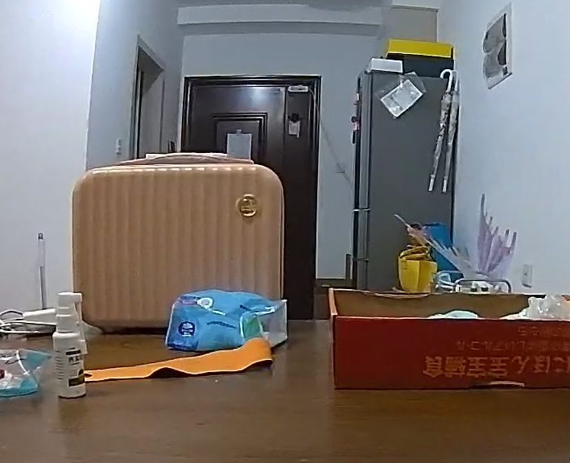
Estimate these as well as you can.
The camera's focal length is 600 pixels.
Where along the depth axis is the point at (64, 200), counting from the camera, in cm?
297 cm
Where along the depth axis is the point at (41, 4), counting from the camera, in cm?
295 cm
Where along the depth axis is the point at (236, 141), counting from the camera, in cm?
515 cm
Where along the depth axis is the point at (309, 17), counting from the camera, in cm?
486 cm
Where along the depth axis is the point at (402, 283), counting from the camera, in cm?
315 cm
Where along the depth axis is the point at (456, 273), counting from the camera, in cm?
273 cm
